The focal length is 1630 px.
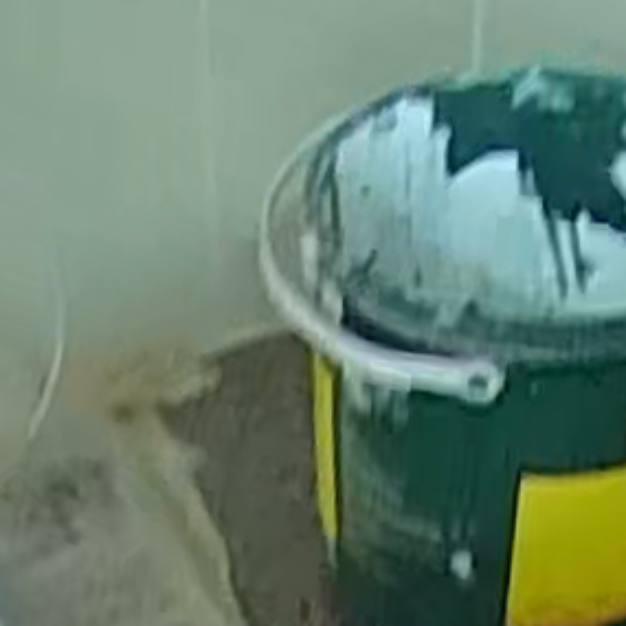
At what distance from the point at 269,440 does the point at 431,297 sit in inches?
4.47

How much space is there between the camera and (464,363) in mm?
555

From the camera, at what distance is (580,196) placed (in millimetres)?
699

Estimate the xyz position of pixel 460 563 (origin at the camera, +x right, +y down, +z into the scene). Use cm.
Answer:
(5.6, 9.5, 61.9)

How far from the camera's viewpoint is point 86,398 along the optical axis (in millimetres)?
807

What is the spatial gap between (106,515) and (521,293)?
8.30 inches

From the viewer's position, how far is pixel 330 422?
62.0 cm

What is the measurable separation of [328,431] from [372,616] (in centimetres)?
9.2

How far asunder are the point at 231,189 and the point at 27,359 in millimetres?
204

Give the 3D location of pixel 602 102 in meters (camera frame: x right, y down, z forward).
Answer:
(0.115, -0.083, 0.666)

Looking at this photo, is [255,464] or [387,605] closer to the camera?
[387,605]

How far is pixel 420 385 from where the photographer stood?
0.564 meters

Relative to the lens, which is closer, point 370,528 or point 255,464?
point 370,528

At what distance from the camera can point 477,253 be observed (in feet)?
2.375

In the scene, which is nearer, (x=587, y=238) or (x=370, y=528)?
(x=370, y=528)

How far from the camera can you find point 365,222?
2.266 feet

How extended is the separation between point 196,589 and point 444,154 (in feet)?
0.693

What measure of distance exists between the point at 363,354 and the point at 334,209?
115 millimetres

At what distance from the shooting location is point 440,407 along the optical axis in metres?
0.591

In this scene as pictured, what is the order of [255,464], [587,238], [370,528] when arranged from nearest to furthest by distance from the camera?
[370,528]
[587,238]
[255,464]

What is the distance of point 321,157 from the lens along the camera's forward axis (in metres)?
0.630

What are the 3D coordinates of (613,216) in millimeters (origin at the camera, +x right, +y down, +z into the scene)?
(126, -40, 701)

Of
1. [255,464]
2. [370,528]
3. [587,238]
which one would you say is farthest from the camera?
[255,464]
